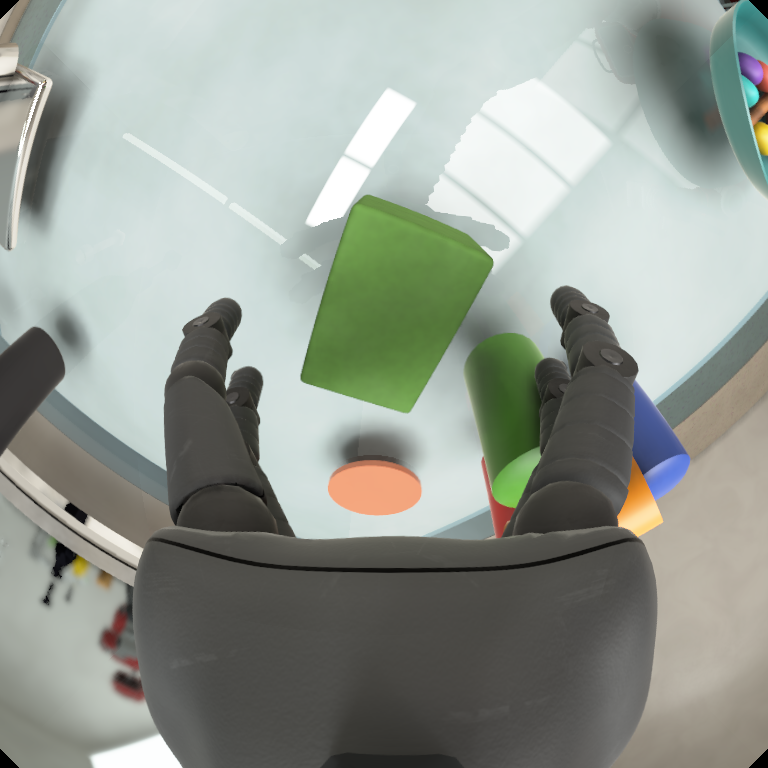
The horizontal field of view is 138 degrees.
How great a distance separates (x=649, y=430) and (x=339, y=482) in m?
0.25

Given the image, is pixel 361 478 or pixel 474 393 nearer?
pixel 474 393

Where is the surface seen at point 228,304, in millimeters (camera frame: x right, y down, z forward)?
(-64, -33, 119)

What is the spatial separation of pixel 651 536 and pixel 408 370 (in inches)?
110.49

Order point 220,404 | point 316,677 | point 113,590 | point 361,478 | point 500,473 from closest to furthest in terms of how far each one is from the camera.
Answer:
point 316,677 → point 220,404 → point 500,473 → point 361,478 → point 113,590

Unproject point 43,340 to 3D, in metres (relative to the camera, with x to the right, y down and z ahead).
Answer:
(-0.330, -0.042, 0.180)

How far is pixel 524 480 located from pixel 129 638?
0.63 metres

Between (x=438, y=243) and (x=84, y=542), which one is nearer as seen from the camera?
(x=438, y=243)

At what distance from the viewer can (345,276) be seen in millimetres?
120

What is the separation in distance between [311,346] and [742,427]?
3123mm

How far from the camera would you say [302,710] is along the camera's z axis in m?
0.02

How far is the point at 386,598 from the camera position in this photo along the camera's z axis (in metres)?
0.03

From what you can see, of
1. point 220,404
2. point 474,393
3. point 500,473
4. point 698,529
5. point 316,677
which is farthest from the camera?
point 698,529

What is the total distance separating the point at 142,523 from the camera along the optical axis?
521 millimetres

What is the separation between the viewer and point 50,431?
1.447 ft

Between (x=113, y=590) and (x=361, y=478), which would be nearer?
(x=361, y=478)

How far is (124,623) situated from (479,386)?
0.64m

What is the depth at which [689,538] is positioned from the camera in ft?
4.49

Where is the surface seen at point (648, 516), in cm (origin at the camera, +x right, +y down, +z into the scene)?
(12.7, 6.3, 10.6)

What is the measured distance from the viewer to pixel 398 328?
134 mm

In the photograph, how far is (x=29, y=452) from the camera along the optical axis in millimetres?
375

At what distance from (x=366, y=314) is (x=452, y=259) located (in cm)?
4.2

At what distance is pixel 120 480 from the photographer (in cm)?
53.5
